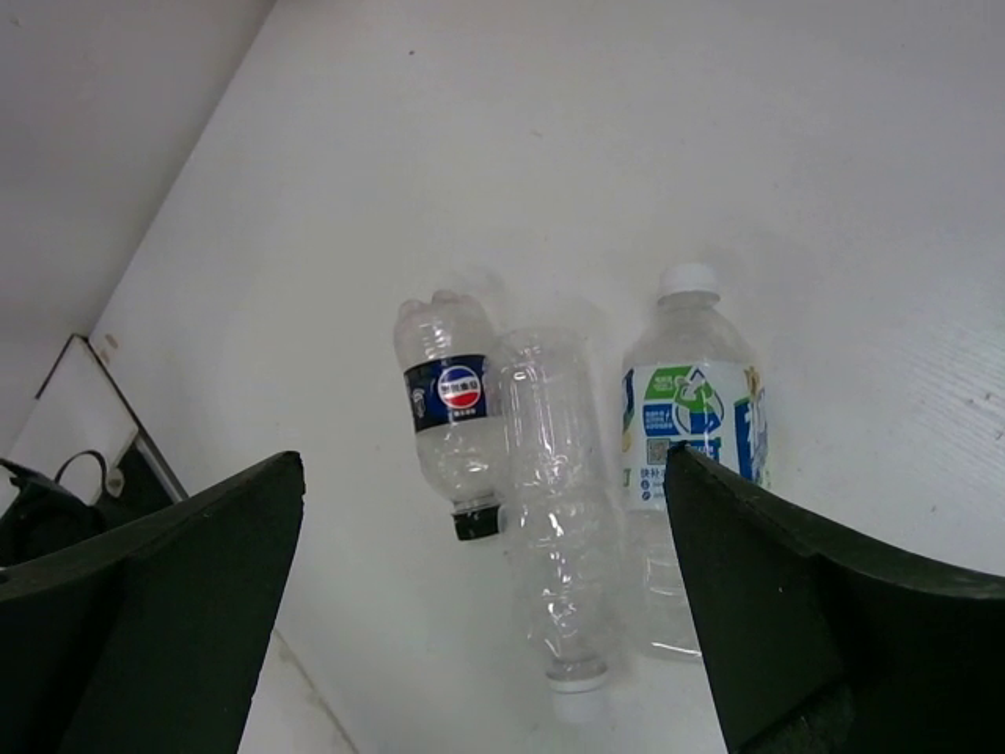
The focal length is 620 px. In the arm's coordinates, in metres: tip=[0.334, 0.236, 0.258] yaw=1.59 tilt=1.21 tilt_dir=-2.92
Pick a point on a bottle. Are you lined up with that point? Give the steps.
Bottle: at (445, 336)
Going straight down, the gripper lands at: (696, 517)
Gap right in the image ≈ -0.132 m
Gap up in the image ≈ 0.114 m
Image right, in the arm's axes = (cos(yaw), sin(yaw)) = (cos(1.59), sin(1.59)) = (-0.019, 1.000)
Image up, in the arm's axes = (-sin(yaw), cos(yaw)) = (-1.000, -0.019)
Move = gap right × image right + gap up × image up = -0.132 × (-0.019, 1.000) + 0.114 × (-1.000, -0.019) = (-0.111, -0.134) m
Target = tip + move = (0.334, 0.236) + (-0.111, -0.134) = (0.223, 0.102) m
Length of the move = √((-0.111)² + (-0.134)²) = 0.174 m
Lined up (within 0.02 m)? 0.174 ≥ 0.02, so no
